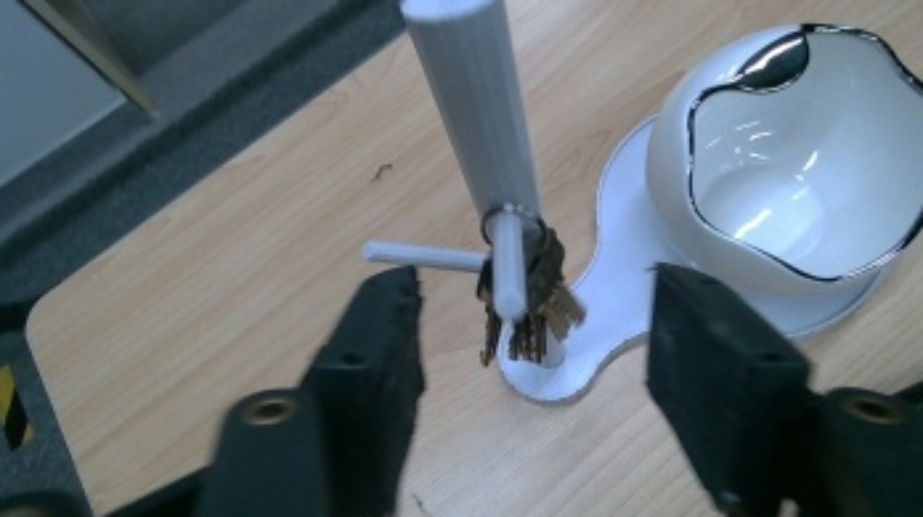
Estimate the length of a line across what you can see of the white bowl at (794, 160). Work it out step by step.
True size ≈ 12.4 cm
Opposite edges: (700, 67), (891, 258)
Apparent size = √((891 − 700)² + (258 − 67)²) = 270 px
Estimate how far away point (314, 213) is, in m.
0.41
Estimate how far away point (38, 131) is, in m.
1.15
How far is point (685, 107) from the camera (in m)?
0.27
